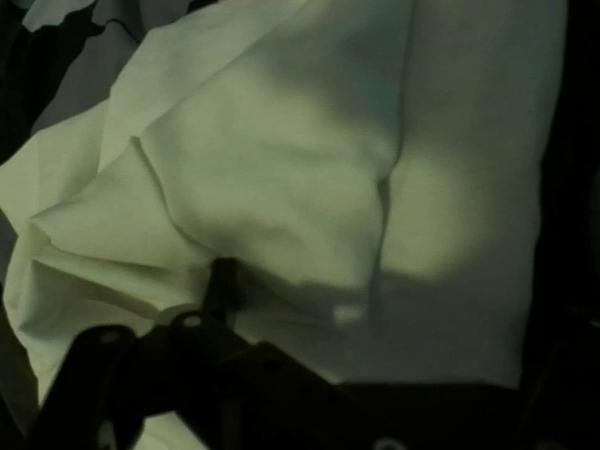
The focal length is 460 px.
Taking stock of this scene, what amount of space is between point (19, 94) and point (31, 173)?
0.152 metres

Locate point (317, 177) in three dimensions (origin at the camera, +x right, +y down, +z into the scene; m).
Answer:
(0.005, -0.014, 0.138)

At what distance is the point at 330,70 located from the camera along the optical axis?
0.135 meters

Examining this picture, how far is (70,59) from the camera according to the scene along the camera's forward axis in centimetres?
26.7

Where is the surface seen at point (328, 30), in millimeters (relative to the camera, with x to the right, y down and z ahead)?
(8, -58, 137)

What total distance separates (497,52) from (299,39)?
0.185ft

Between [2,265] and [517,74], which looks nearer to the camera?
[517,74]

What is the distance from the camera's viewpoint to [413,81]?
0.139m

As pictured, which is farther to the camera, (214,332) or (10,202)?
(10,202)

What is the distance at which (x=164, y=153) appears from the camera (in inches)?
5.81

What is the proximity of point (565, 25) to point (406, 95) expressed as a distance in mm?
44

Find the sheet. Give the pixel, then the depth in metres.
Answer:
(274, 162), 0.141 metres

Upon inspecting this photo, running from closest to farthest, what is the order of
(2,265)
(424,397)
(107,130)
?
1. (424,397)
2. (107,130)
3. (2,265)

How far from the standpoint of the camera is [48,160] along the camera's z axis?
17.8 cm

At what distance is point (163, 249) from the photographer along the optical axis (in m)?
0.152

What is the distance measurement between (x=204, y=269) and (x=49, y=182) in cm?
7.7

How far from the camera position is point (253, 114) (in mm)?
142

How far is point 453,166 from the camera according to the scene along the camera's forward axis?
13.3 cm
